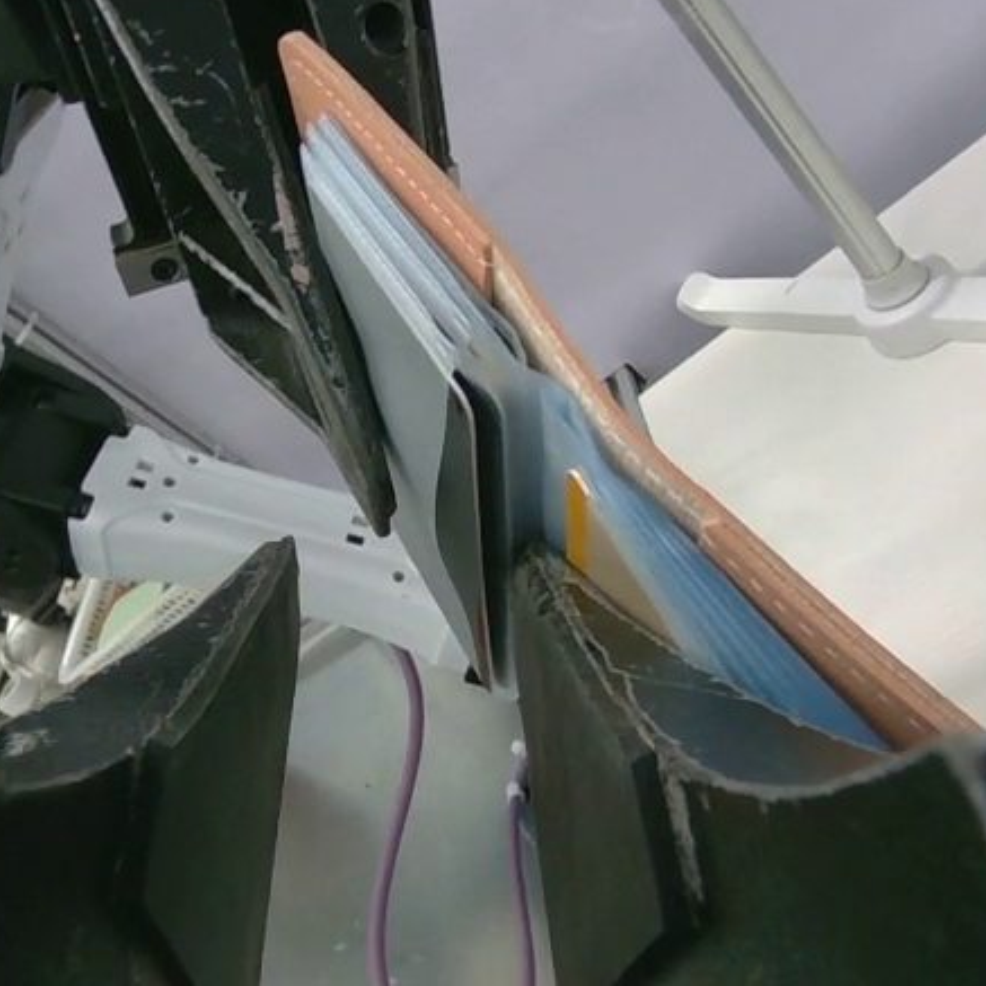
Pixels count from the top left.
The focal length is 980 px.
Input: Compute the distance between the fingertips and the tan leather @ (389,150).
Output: About 6.0 cm from the tan leather @ (389,150).
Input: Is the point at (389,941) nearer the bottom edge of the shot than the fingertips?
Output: Yes.
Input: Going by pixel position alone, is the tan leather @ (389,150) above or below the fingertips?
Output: The tan leather @ (389,150) appears above the fingertips in the camera image.
